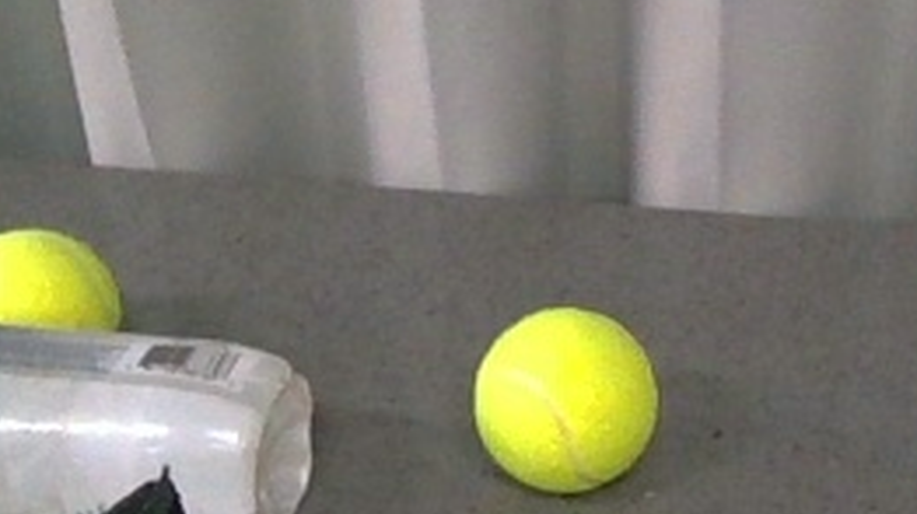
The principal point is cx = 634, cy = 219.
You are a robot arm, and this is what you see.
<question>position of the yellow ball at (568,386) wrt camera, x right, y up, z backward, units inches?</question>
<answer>(-0.9, -2.4, -19.8)</answer>
